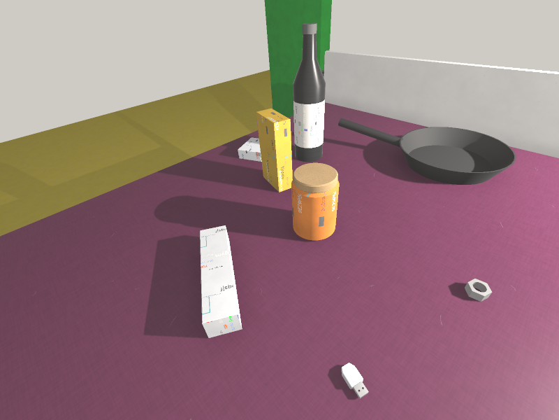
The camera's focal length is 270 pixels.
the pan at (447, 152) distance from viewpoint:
71cm
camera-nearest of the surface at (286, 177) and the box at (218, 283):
The box at (218, 283)
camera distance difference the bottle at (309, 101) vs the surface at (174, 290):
19cm
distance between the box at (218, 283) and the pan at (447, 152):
66cm
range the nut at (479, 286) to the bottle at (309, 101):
48cm
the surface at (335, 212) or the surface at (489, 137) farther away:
The surface at (489, 137)
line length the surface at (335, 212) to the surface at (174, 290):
29cm
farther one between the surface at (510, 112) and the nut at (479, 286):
The surface at (510, 112)
